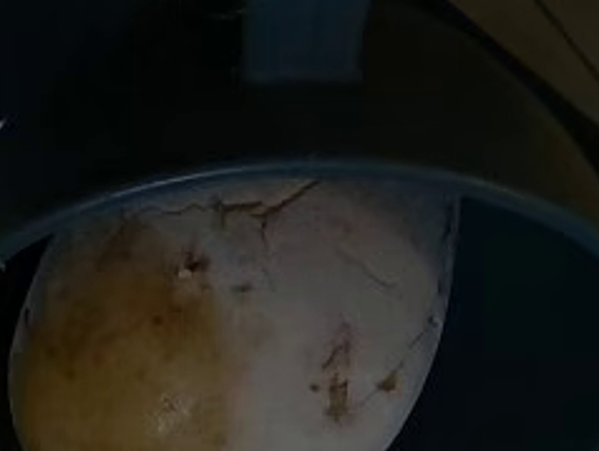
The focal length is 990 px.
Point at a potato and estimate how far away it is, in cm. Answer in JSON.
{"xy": [227, 343], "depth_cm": 11.2}
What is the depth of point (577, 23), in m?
0.804
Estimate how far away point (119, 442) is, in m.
0.117
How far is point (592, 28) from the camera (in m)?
0.809
